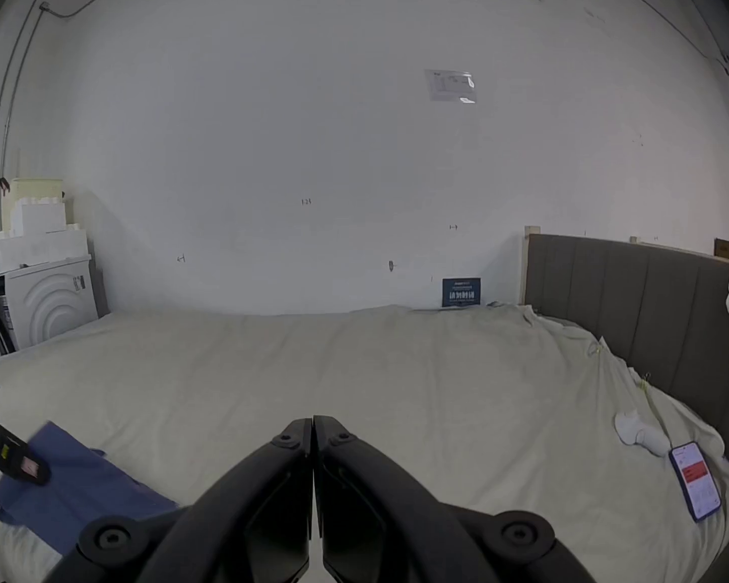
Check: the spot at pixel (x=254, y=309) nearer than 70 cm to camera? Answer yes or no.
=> No
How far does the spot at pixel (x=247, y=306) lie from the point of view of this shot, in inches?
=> 48.2 in.
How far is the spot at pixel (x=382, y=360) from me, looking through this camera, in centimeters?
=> Somewhere near 70.5 cm.
